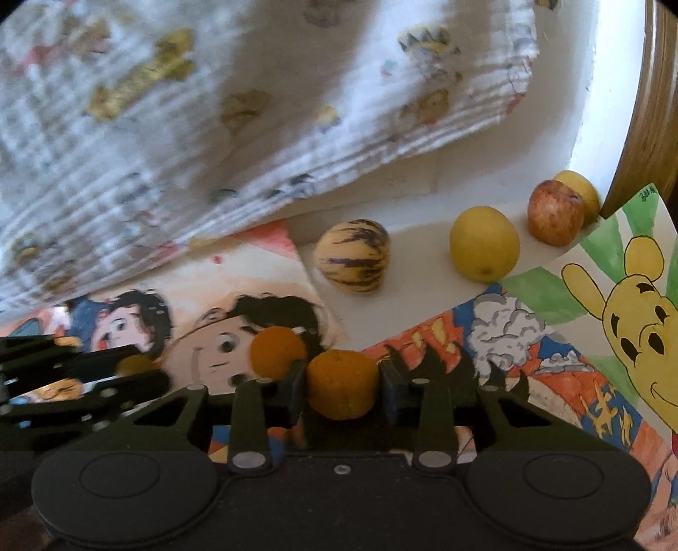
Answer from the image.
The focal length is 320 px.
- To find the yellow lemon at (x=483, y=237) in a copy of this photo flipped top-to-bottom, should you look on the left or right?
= right
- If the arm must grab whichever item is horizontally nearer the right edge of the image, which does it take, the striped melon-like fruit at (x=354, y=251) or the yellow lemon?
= the yellow lemon
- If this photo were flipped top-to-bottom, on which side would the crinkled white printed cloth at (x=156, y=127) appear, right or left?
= left
